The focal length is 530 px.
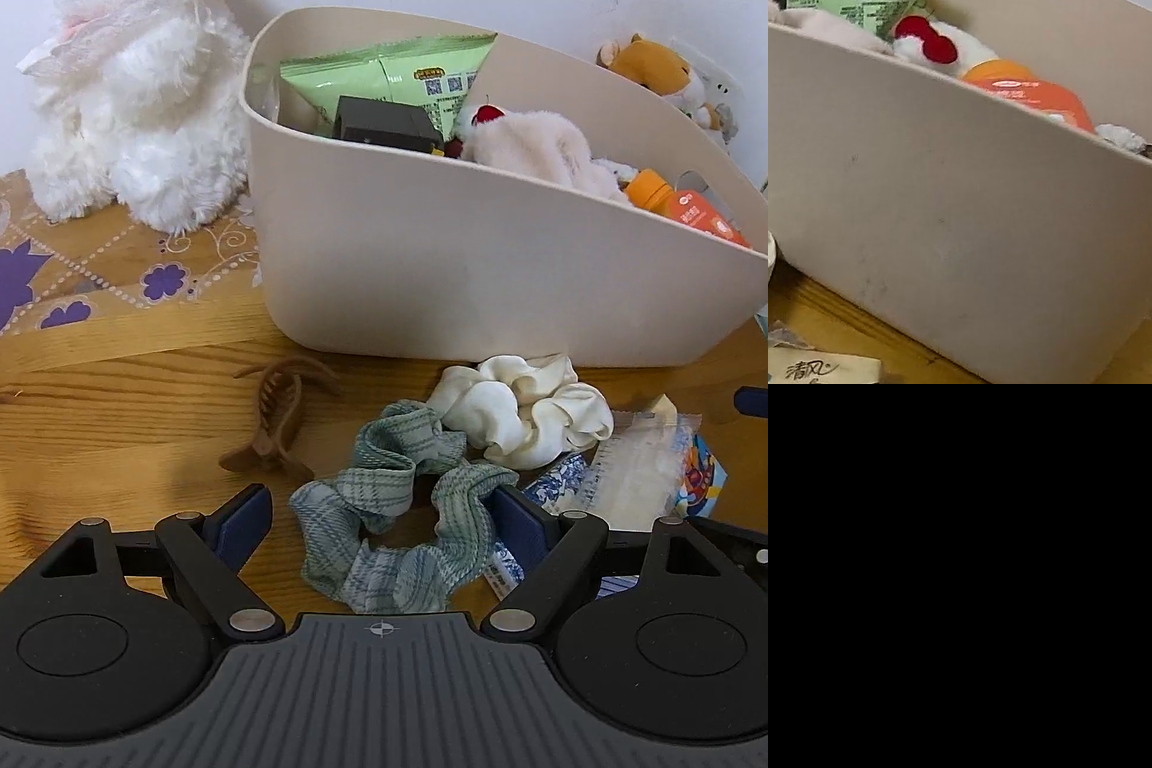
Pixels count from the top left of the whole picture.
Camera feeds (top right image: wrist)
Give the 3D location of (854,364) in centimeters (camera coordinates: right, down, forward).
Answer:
(-3.4, 5.6, 16.6)

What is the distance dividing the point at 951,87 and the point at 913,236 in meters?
0.06

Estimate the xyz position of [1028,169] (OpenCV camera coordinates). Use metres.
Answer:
(0.016, -0.006, 0.129)

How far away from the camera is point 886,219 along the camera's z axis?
0.16 meters

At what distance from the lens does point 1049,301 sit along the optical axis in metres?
0.15

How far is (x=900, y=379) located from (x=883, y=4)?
19.6 cm

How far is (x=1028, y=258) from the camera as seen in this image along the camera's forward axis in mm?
146

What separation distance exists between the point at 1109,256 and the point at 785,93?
0.10 metres

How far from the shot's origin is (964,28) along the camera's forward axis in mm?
329

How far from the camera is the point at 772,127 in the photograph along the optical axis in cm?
16.7

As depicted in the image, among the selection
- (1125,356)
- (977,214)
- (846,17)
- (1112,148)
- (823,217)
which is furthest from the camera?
(846,17)

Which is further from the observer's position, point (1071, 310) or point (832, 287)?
point (832, 287)

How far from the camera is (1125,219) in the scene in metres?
0.13

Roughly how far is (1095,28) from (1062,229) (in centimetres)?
19.4

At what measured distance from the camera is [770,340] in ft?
0.54

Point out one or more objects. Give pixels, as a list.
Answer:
- orange bottle [1030,97]

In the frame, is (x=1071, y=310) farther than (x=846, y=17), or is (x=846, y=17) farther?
(x=846, y=17)

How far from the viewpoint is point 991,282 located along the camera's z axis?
0.515 feet
